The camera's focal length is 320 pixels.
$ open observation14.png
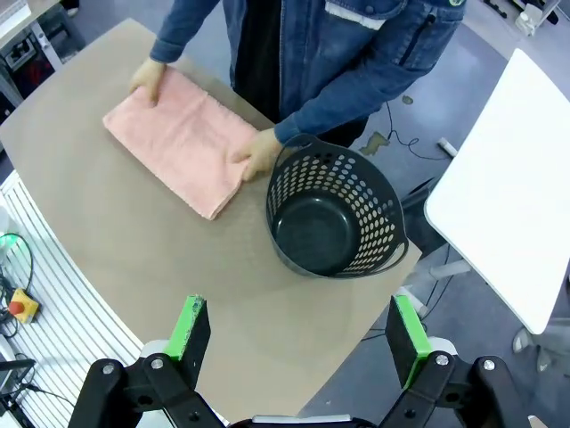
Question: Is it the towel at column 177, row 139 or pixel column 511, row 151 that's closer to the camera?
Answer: The towel at column 177, row 139.

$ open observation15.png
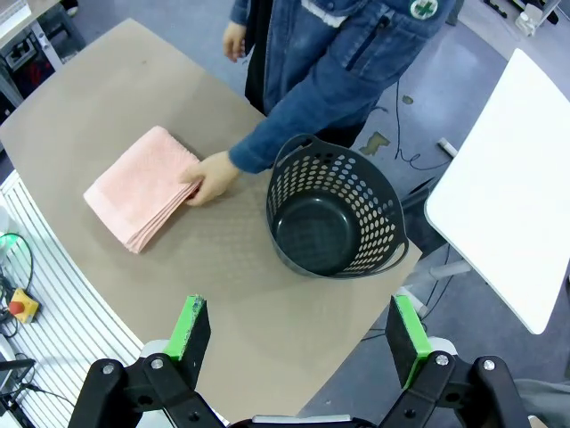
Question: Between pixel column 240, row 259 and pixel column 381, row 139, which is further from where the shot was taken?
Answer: Pixel column 381, row 139.

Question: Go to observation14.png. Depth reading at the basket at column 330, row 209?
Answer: 75.6 cm.

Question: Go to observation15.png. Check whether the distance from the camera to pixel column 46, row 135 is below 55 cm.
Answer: Nope.

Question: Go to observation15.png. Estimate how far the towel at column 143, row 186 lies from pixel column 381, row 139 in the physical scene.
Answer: 161.7 cm.

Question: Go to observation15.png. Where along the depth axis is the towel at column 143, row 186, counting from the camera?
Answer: 66.3 cm.

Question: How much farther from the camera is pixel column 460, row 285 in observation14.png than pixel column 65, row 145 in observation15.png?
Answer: 100.4 cm.

